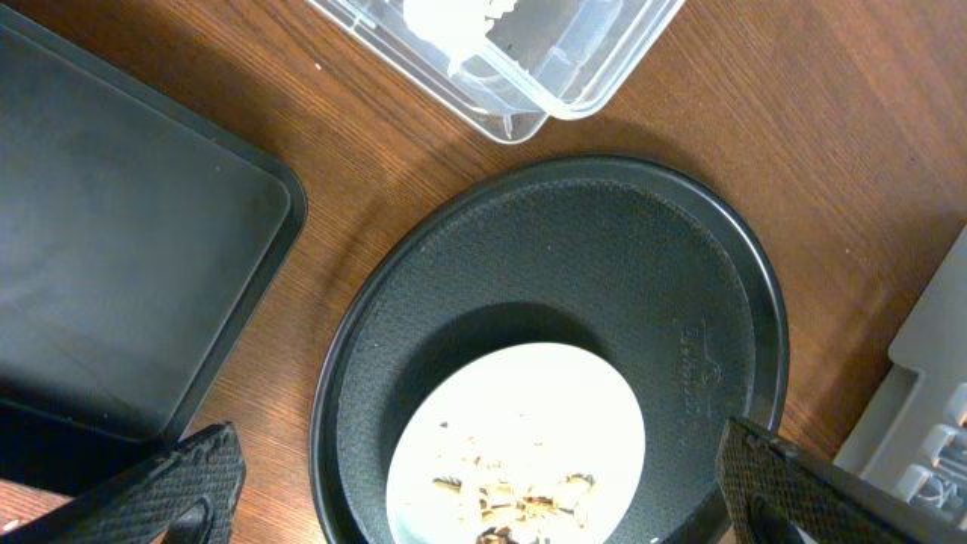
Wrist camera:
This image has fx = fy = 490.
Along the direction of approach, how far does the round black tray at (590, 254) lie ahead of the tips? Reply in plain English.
Around 0.238 meters to go.
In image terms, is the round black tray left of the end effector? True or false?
false
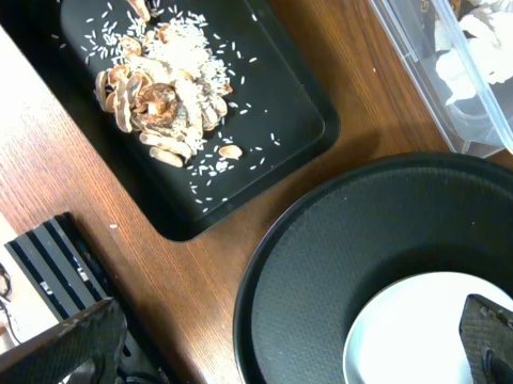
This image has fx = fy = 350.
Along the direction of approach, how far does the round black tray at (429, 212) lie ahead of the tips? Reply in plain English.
Around 0.225 meters to go.
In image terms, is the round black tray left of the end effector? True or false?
false
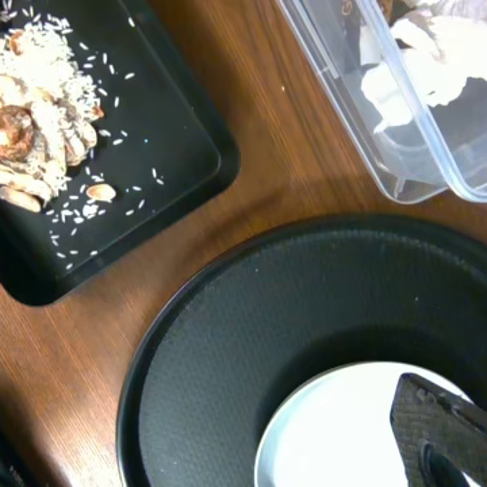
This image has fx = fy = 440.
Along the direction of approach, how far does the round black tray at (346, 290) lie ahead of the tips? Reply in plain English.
Around 0.221 meters to go.
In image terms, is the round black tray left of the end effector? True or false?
false
